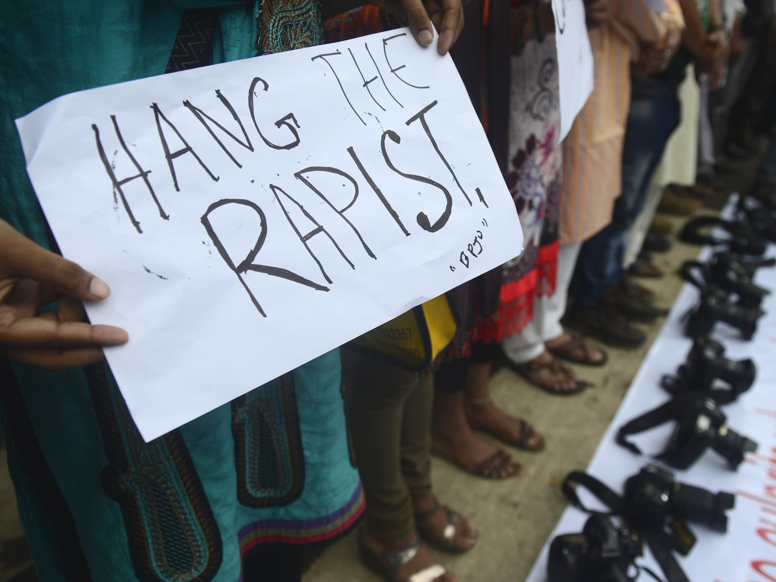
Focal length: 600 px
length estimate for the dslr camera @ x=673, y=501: 0.6 feet
